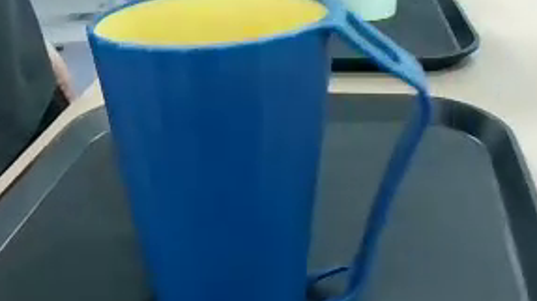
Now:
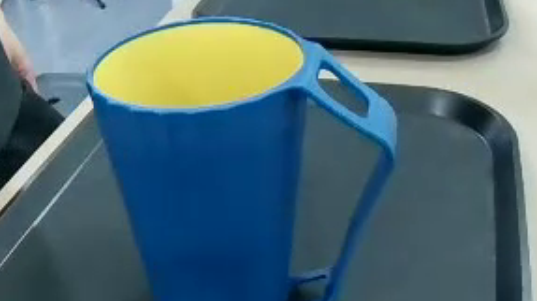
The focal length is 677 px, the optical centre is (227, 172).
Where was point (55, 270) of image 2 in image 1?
[35, 285]
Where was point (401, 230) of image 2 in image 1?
[411, 224]
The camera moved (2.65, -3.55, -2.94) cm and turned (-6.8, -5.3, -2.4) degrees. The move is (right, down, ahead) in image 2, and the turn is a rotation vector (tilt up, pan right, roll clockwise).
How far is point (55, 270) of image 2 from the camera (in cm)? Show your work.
In image 1: (35, 285)
Lens distortion: too large to triangulate
Estimated depth ≈ 31.8 cm
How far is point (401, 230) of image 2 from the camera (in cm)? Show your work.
In image 1: (411, 224)
Lens distortion: too large to triangulate
Estimated depth ≈ 32.2 cm
